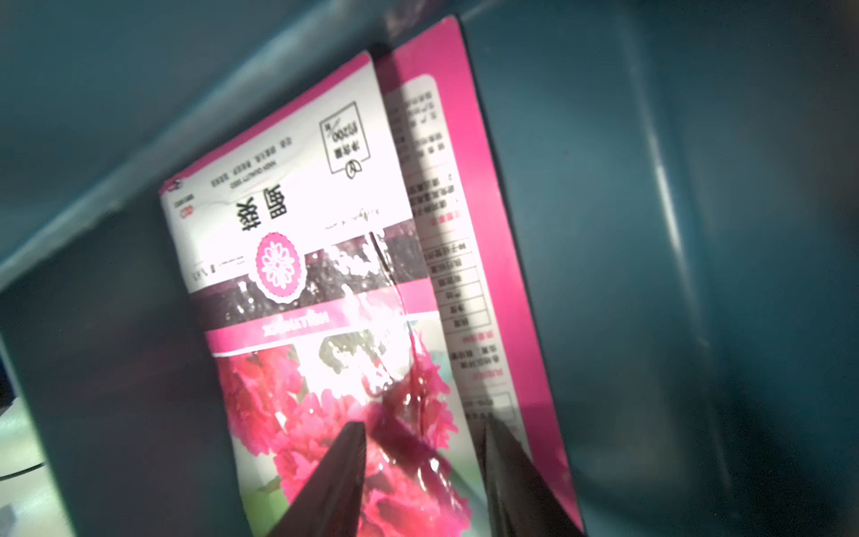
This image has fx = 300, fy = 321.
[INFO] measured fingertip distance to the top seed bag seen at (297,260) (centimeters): 7
